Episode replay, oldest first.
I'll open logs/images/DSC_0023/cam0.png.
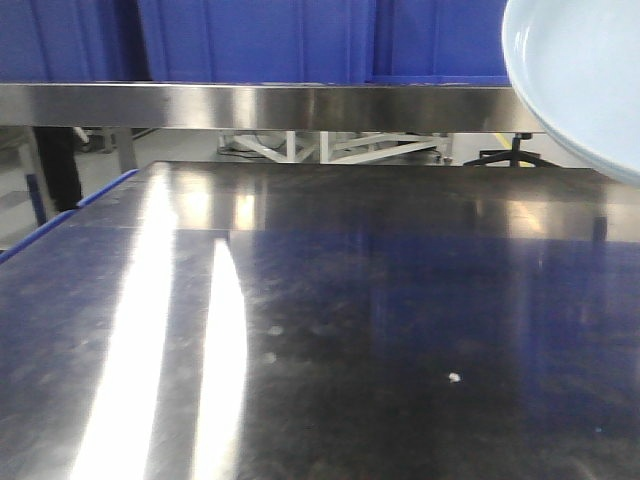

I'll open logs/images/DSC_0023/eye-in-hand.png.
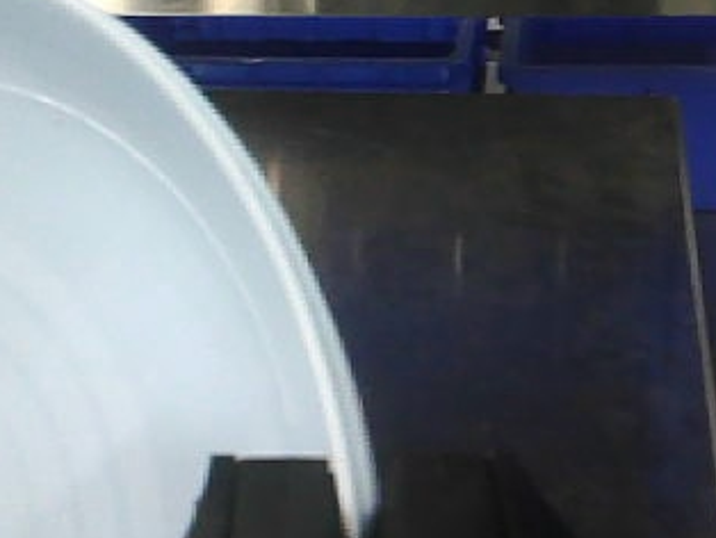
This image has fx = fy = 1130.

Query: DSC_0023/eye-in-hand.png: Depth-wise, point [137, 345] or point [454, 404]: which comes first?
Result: Point [137, 345] is in front.
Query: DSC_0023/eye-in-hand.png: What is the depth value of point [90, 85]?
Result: About 15.1 cm.
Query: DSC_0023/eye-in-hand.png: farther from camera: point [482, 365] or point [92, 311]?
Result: It's point [482, 365].
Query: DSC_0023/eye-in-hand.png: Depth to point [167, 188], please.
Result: Its depth is about 15.3 cm.
